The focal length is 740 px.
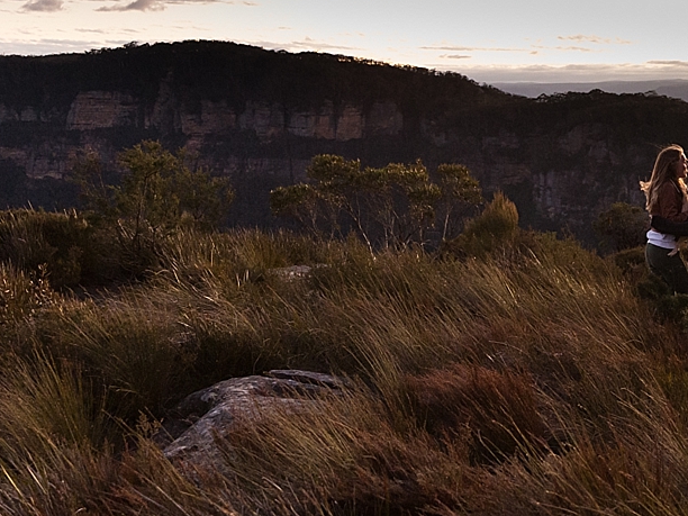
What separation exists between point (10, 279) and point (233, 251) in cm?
254

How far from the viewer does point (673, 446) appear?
2573 mm

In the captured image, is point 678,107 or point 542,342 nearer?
point 542,342

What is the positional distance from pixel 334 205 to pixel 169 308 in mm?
6456

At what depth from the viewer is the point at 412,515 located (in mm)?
2732

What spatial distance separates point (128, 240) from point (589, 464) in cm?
700

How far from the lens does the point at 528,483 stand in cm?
246

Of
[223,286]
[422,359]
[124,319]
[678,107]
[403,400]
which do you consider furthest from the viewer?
[678,107]

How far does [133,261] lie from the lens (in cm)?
851

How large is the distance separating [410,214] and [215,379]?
726 cm

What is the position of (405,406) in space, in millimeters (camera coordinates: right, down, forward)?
(323, 693, 3625)

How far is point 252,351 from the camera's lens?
5.04m

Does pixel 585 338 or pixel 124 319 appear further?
pixel 124 319

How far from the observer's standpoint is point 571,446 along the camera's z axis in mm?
2708

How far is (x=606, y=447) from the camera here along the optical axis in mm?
2673

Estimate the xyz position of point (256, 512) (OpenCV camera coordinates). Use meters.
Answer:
(-0.25, 0.84, 2.73)

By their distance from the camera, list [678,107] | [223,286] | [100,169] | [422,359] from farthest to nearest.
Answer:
[678,107] → [100,169] → [223,286] → [422,359]

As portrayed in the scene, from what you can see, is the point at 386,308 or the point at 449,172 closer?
the point at 386,308

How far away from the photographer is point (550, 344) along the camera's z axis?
13.8 feet

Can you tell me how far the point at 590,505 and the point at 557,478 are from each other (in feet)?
0.64

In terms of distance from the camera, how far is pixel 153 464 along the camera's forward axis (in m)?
3.19

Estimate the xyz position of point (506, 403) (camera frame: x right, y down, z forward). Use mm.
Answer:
(731, 632, 3252)

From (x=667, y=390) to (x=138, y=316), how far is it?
346 centimetres
